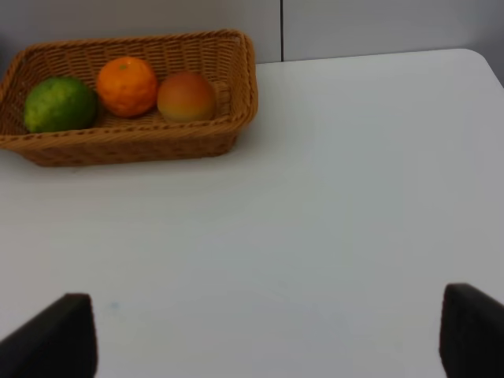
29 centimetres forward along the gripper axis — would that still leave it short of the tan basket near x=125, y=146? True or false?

True.

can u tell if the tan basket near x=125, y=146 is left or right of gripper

Left.

